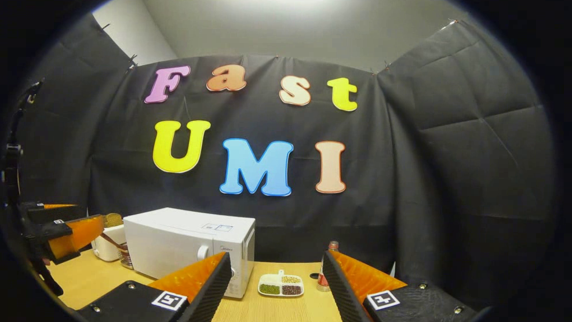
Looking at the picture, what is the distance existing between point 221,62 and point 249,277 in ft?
4.461

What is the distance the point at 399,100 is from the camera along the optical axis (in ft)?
2.734

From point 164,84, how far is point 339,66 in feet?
3.919

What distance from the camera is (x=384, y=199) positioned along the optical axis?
2.951 ft

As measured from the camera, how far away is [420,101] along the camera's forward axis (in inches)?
26.33

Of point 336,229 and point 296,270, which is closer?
point 296,270

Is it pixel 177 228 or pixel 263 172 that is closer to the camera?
pixel 177 228

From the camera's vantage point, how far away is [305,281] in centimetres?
56.9

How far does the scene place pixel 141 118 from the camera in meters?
0.862

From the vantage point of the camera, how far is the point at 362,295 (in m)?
0.070

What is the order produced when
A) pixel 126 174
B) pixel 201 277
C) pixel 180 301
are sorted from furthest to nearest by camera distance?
pixel 126 174 > pixel 201 277 > pixel 180 301

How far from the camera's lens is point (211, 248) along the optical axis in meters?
0.410

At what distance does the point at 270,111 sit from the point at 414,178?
0.838 m

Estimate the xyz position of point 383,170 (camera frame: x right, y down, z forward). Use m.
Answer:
(0.543, 0.051, 0.926)

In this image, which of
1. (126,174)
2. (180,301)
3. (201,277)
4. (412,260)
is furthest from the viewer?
(126,174)

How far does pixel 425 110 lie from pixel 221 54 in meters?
1.290

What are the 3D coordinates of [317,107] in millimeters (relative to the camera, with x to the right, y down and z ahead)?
(184, -355, 1037)

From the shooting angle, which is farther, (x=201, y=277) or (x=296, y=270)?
(x=296, y=270)

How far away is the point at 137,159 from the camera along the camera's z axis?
2.676 feet

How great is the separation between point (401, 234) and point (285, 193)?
639mm

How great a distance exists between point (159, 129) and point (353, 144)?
1.114 m

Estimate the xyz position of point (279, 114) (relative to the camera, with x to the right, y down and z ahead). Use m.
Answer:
(-0.033, -0.293, 1.001)

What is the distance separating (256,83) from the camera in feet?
3.368
